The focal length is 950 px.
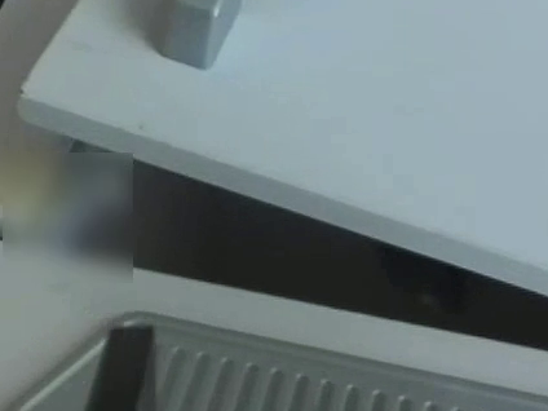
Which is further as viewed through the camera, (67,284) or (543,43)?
(543,43)

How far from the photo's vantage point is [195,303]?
234 mm

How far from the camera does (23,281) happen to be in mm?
239

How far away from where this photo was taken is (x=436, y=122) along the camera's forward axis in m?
0.243

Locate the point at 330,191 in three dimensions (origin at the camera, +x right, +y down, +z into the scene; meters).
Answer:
(0.013, -0.003, 0.220)

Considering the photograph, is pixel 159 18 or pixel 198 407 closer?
pixel 198 407

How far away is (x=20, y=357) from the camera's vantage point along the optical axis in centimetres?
22.3

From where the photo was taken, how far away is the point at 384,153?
9.14 inches

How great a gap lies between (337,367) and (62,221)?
9.3cm

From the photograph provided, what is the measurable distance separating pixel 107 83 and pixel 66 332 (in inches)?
2.41

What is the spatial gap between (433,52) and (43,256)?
119 millimetres

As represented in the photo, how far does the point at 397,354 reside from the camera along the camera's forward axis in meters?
0.224

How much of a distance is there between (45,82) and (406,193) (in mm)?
89

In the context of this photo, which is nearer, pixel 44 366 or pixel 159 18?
pixel 44 366

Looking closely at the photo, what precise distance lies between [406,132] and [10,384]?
4.48 inches

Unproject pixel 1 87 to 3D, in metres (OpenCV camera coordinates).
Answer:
(-0.084, -0.036, 0.288)

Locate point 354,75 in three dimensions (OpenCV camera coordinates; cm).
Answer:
(2.1, -3.4, 25.0)

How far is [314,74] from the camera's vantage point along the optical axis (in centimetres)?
24.6

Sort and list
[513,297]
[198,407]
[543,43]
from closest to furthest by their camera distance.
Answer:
[198,407], [513,297], [543,43]

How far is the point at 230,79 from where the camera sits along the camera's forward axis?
0.239 m

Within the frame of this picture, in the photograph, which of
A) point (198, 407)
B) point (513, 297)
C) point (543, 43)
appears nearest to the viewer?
point (198, 407)

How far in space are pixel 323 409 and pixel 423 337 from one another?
31 millimetres

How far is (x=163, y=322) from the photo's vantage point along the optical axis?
0.747ft
